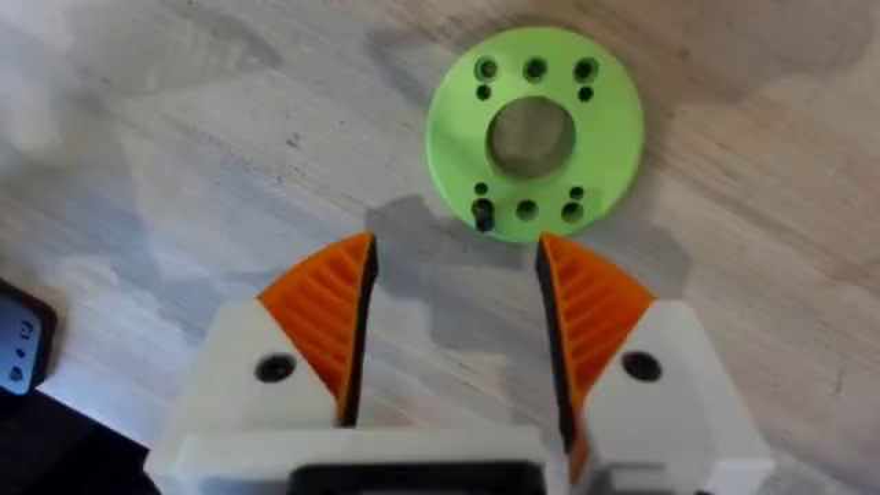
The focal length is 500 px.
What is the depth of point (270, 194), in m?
0.258
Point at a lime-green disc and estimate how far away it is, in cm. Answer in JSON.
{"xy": [542, 62], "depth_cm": 20.0}
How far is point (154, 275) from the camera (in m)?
0.288
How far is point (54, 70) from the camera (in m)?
0.254
